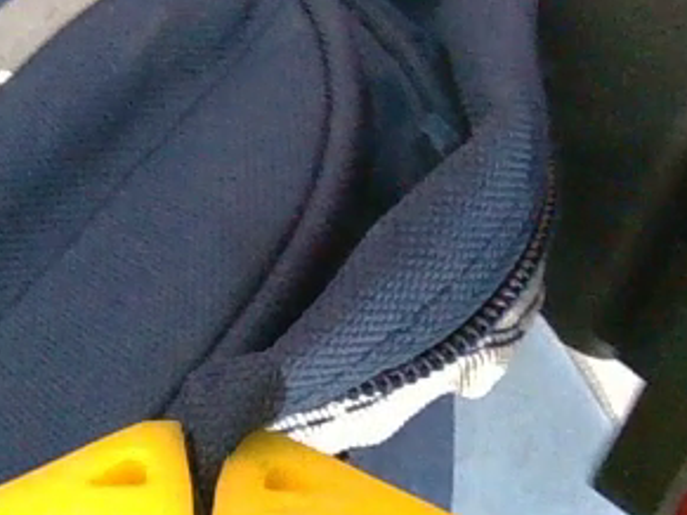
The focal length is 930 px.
Question: Is pixel (603,237) less than 10 in away from where the picture was taken? Answer yes or no.
Answer: yes

Question: How far off is pixel (489,291) from whoever took this picture in inches? A rough figure will do.
Answer: 5

Question: How far does the camera sit from pixel (685,145) in inches? A rough figure will do.
Answer: 5

Question: Camera distance of pixel (433,206) in inches? A rough figure will do.
Answer: 4

Question: Depth reading at pixel (29,131) in inches? A rough figure will do.
Answer: 5

Question: Quick check: how far is pixel (603,237) from pixel (489,291) in inches? A rough figure will do.
Answer: 1

Question: Tell me the distance from the viewpoint to pixel (133,320). [inches] A rough figure will do.
Answer: 5

Question: From where this photo was taken, how far away is pixel (74,72) in inches? A rough figure will do.
Answer: 5

